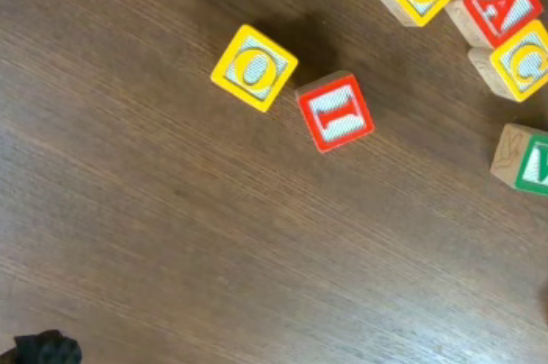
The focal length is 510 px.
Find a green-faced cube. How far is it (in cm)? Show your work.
Pixel: (536, 160)
Edge pixels: (524, 189), (545, 134)
Size in pixels = √((545 - 524)² + (189 - 134)²) = 59 px
True size ≈ 3.1 cm
Distance = focal length × true size / size in pixels = 510 × 3.1 / 59 = 26.8 cm
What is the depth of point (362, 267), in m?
0.304
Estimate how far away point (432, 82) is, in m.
0.276
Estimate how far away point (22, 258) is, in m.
0.280
